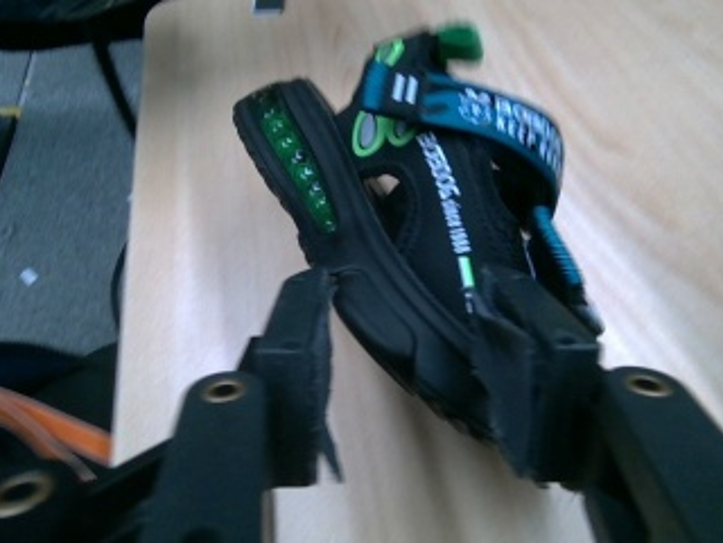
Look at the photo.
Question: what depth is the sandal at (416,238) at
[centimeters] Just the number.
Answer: 13.5

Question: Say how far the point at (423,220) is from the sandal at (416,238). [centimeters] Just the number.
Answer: 0.5

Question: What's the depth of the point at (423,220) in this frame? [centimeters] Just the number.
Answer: 13.5

